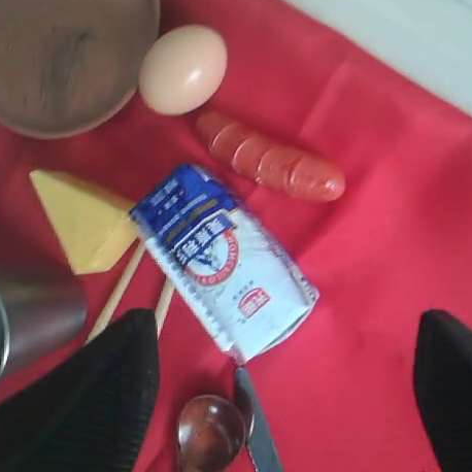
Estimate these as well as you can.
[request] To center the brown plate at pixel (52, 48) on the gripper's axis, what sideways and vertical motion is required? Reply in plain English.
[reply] It's 0.150 metres to the left and 0.052 metres up.
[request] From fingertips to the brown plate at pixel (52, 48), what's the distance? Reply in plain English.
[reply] It measures 0.295 metres.
